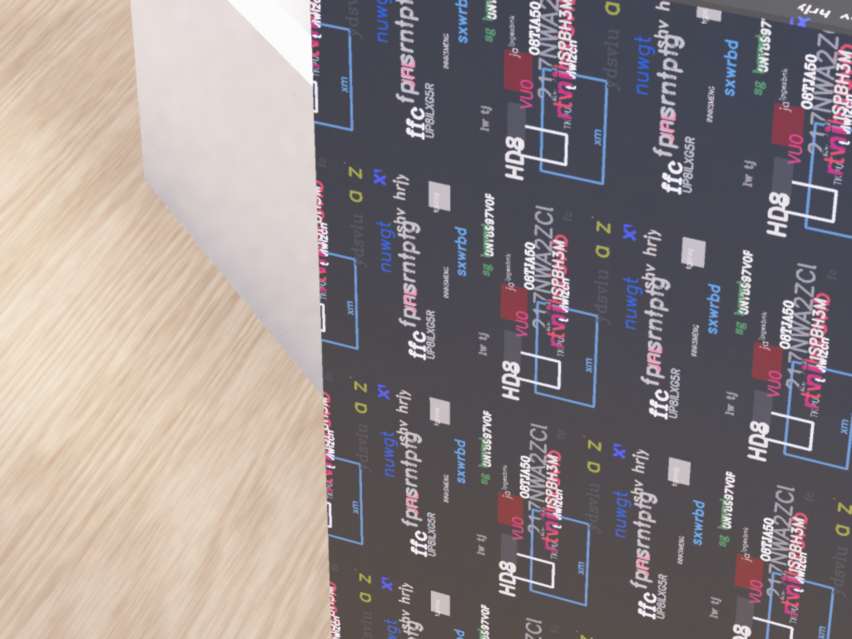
What's the camera's distance to pixel <656, 431>?

Maybe 49.3 centimetres.

Find the depth of pixel <270, 210>.

The depth is 85.5 centimetres.

I need to know which is nearer the camera, pixel <619, 454> or pixel <52, 191>.

Pixel <619, 454> sits closer.

How much distance separates the camera from pixel <443, 156>?

Looks like 47.8 centimetres.

What's the as-the-crow-flies distance from pixel <270, 210> to pixel <656, 431>?

About 37.9 centimetres apart.

Is pixel <251, 3> in excess of 200 centimetres from the lens?

no

Measure the straight-line distance from pixel <52, 191> to pixel <443, 156>.

It's about 51.2 centimetres.

Pixel <210, 138> is how far from the camera?

89.1 centimetres or so.

